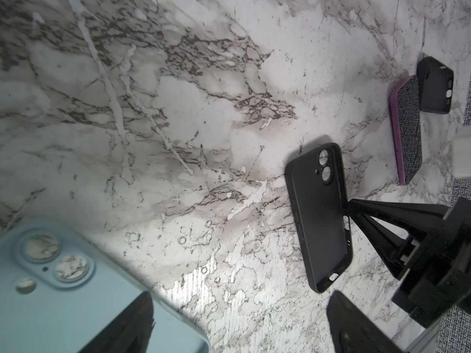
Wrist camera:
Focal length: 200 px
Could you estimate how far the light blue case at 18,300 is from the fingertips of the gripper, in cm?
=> 11.4 centimetres
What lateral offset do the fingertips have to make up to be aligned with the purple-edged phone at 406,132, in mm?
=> right: 255 millimetres
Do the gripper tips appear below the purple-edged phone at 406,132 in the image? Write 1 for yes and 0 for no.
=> 1
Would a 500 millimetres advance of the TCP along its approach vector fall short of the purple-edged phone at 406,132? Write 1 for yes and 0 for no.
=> 0
